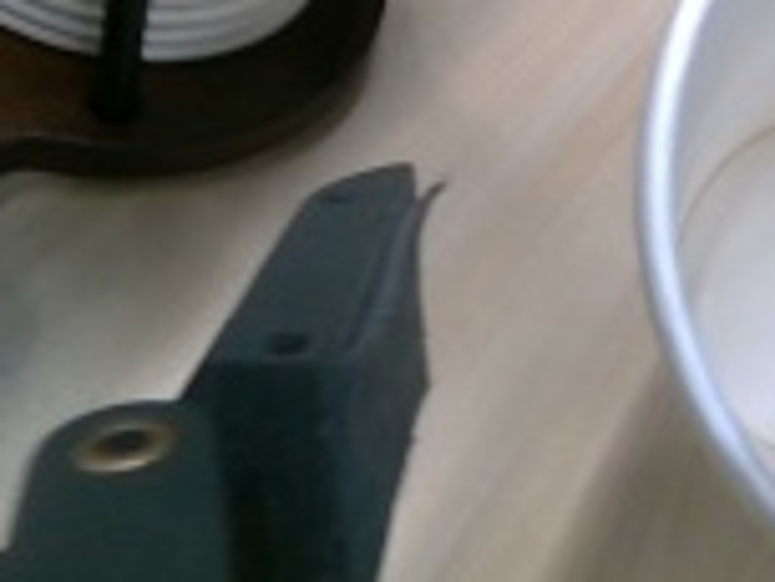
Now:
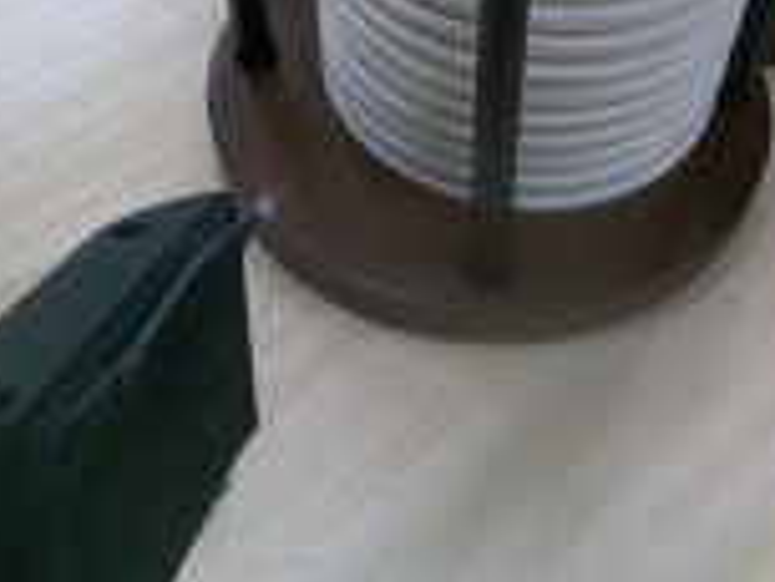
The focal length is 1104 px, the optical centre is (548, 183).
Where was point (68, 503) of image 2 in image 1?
on the gripper
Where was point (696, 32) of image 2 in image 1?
out of view
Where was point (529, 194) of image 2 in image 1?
out of view
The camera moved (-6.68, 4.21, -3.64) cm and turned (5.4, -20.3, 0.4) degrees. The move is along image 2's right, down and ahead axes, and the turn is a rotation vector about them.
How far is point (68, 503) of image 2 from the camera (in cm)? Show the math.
Same point in image 1: it moves with the camera, so can't triangulate
Depth ≈ 6.6 cm
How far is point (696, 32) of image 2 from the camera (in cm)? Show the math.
Same point in image 1: out of view, so can't triangulate
Depth ≈ 17.3 cm
